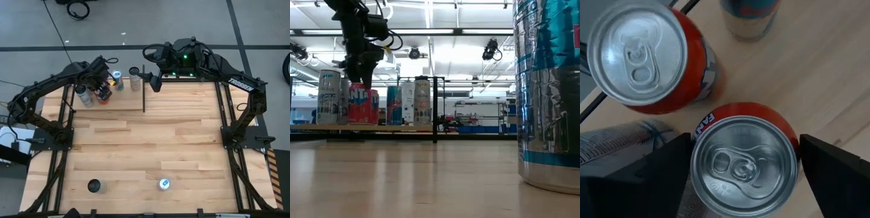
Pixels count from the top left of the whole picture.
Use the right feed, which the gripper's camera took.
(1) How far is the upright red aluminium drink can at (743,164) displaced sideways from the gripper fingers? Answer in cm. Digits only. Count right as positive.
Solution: -0.5
